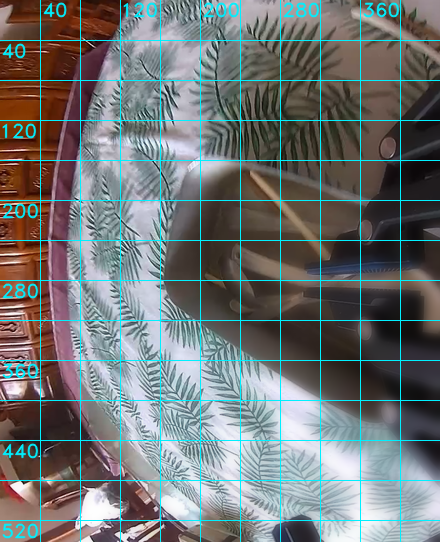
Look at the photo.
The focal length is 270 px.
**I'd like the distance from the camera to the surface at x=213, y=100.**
23.2 centimetres.

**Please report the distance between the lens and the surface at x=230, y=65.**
21.3 centimetres.

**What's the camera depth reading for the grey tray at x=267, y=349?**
18.4 centimetres.

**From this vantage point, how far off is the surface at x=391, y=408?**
5.7 centimetres.

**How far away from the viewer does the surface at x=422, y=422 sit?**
4.4 centimetres.

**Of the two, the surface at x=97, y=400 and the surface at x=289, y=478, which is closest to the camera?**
The surface at x=289, y=478.

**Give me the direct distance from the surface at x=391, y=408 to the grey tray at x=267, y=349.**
12.9 centimetres.

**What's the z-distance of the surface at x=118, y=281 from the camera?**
38.1 centimetres.

